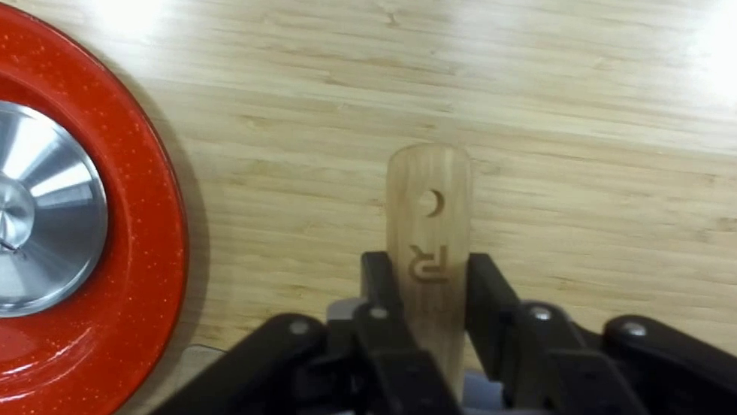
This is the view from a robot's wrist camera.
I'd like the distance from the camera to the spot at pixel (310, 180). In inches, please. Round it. 12
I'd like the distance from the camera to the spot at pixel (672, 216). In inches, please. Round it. 13
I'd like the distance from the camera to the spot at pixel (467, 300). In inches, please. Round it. 7
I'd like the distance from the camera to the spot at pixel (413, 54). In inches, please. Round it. 12
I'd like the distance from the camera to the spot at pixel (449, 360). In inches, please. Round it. 7
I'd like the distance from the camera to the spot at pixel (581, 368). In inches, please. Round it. 4
